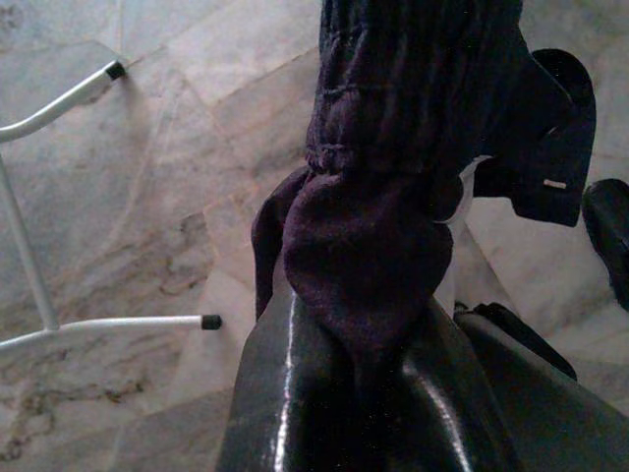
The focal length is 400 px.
What's the z-distance of the bunched dark garment at (377, 196) from the camera?
1: 65 mm 2: 40 mm
1
depth of the spot at (92, 208)
1: 1535 mm 2: 764 mm
2
Depth of the spot at (135, 433) from the viewer?
1: 767 mm 2: 501 mm
1
Could you estimate how far the spot at (109, 46) is from the camera?
1: 423 mm 2: 746 mm
2
Which of the spot at (607, 187) and the spot at (174, 334) is at the greater distance from the camera?
1: the spot at (174, 334) 2: the spot at (607, 187)
1
The spot at (200, 451): more than 300 mm from the lens or not?
1: Yes 2: No
1
